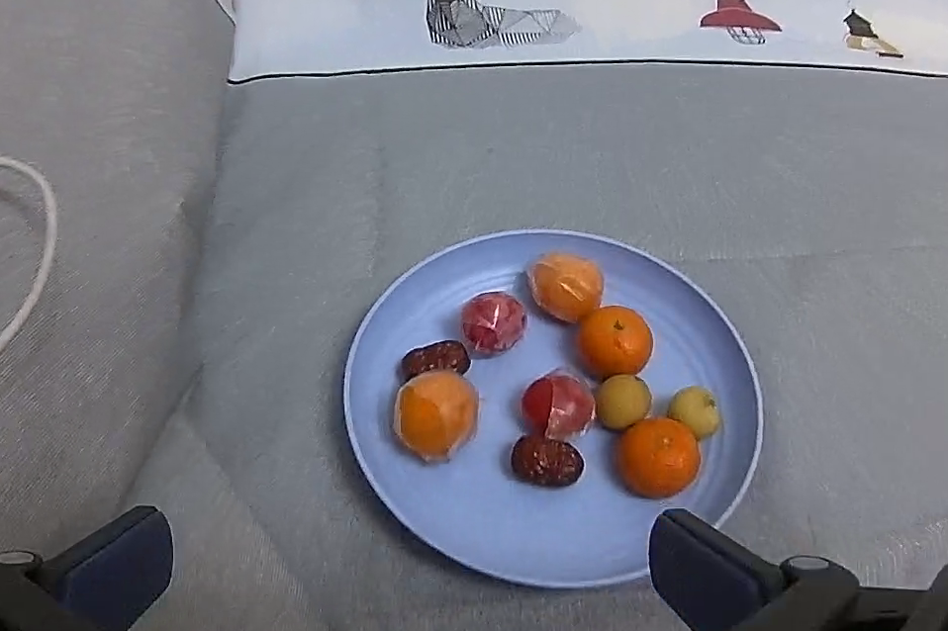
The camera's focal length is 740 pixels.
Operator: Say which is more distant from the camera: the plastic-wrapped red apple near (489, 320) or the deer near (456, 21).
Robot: the deer
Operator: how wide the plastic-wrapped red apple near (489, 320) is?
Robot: 32mm
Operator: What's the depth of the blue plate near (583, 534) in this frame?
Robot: 306mm
